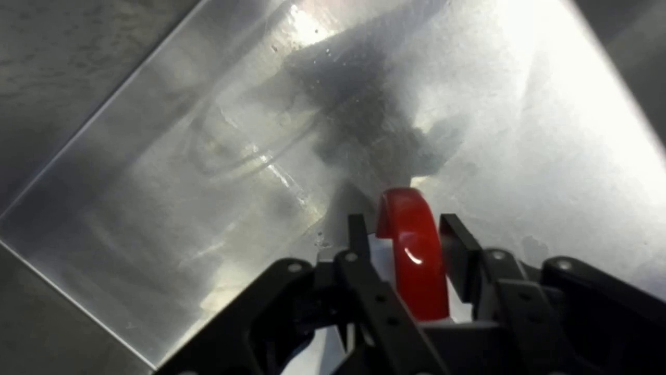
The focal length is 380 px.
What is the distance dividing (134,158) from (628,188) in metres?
0.274

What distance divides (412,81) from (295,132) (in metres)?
0.067

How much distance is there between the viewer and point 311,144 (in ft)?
0.685

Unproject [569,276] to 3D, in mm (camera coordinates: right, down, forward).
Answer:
(71, 27, 114)

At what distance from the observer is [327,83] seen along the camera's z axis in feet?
0.651

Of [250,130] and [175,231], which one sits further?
[175,231]

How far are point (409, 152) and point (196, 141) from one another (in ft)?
0.383

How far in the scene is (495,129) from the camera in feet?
0.666

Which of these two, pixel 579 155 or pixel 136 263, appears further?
pixel 136 263

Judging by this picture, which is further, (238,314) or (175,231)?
(175,231)

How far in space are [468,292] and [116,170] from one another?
0.635 feet

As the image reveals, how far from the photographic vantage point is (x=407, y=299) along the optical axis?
0.444 feet

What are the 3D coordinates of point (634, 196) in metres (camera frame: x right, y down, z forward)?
(0.168, 0.005, 0.212)

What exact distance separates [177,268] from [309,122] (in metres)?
0.122

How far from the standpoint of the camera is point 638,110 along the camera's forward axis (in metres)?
0.198

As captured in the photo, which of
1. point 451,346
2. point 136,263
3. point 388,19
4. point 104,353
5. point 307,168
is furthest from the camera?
point 104,353

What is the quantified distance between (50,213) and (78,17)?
145 millimetres

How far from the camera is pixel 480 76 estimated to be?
19.5 centimetres

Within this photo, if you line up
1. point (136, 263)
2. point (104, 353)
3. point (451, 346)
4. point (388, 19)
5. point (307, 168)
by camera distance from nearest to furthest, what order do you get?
point (451, 346) → point (388, 19) → point (307, 168) → point (136, 263) → point (104, 353)

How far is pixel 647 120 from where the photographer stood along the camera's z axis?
0.199 m

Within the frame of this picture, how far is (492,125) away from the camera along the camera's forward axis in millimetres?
203

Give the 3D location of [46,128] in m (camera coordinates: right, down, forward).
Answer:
(-0.133, -0.028, 0.179)

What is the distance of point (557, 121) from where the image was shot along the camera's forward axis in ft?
0.658
